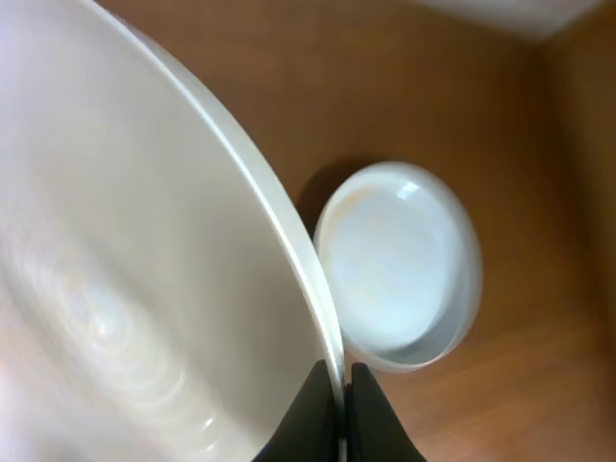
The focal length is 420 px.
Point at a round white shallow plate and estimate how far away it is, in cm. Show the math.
Location: (397, 243)
Opposite edges: (373, 165), (432, 361)
Apparent size = sqrt((432 - 373)**2 + (361 - 165)**2) = 205 px
Physical size ~ 19.4 cm
Depth = focal length * physical size / apparent size = 420 * 19.4 / 205 = 39.7 cm
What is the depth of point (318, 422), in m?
0.065
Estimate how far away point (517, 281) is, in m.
0.516
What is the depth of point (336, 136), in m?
0.413
